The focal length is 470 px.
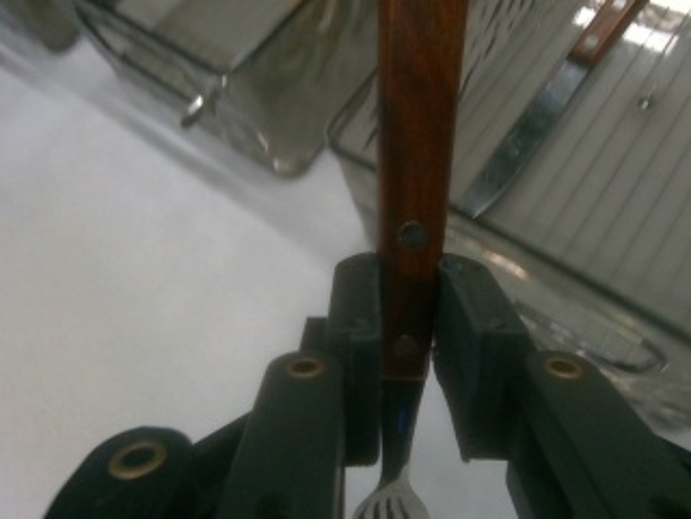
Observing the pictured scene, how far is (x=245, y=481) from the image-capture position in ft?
0.162

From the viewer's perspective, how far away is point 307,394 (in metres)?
0.063

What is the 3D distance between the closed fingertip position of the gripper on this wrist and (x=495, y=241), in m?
0.034

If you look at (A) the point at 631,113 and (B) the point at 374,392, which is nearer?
(B) the point at 374,392

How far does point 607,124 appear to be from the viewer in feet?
0.705

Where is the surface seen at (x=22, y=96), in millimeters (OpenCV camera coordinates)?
(-196, -99, 293)

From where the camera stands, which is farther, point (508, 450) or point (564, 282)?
point (564, 282)

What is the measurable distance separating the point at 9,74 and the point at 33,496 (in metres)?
0.251

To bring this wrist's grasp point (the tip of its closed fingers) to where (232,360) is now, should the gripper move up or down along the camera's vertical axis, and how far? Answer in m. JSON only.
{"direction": "down", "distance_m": 0.035}

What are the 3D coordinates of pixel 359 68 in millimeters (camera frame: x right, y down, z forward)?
(7, -90, 221)

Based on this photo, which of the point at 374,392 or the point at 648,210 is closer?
the point at 374,392

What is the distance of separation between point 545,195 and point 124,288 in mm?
203

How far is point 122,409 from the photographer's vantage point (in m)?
0.208

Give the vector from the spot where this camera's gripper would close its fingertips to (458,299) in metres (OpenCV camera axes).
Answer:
(0.005, -0.002, -0.033)

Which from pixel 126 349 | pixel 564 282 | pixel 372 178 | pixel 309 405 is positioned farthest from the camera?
pixel 126 349

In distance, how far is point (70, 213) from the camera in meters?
0.253

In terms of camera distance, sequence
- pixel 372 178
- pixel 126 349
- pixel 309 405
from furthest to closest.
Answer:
pixel 126 349, pixel 372 178, pixel 309 405

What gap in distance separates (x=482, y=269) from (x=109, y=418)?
0.188m

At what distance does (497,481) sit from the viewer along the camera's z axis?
0.561 ft

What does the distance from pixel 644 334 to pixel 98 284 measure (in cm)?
23.0

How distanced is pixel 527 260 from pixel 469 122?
12.3 cm

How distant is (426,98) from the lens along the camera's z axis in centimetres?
7.6

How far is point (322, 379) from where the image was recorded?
6.6 centimetres

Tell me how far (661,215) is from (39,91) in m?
0.346

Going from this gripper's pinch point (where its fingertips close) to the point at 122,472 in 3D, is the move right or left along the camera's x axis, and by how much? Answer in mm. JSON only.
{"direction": "left", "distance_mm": 40}

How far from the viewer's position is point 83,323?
0.745 feet

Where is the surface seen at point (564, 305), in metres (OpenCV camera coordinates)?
(0.066, 0.014, 0.137)
